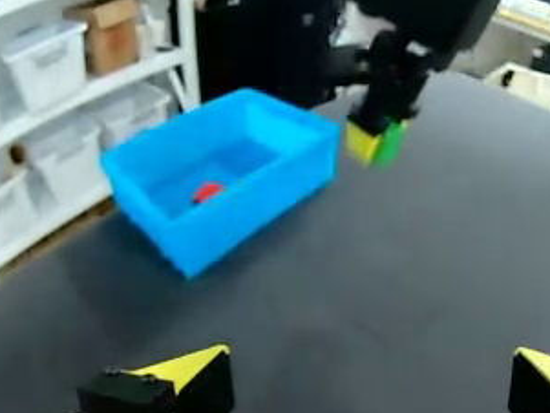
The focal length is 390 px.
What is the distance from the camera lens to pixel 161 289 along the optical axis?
351mm

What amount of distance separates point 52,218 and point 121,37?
713 millimetres

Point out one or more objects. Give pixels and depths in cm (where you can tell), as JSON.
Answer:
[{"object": "box", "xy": [249, 203], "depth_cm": 37.6}, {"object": "red cube", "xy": [205, 194]}]

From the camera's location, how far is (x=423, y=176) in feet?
1.544

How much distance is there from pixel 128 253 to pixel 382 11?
329 mm

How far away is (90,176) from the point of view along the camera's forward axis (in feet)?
4.646

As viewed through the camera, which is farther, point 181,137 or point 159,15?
point 159,15

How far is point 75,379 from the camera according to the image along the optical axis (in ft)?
0.904

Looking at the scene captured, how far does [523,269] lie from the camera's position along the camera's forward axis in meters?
0.336

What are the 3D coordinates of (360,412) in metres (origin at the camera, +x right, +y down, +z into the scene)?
(0.055, 0.150, 0.247)

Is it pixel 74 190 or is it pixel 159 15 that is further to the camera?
pixel 159 15

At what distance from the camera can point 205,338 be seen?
1.002ft

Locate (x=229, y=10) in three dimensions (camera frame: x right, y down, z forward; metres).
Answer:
(-0.253, -0.889, 1.611)

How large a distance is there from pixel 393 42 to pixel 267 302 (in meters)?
0.233

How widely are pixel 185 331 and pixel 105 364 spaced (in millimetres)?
80

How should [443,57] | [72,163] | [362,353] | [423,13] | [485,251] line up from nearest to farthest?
[423,13] < [443,57] < [362,353] < [485,251] < [72,163]

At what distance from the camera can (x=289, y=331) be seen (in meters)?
0.308

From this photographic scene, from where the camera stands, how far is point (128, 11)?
120.2cm
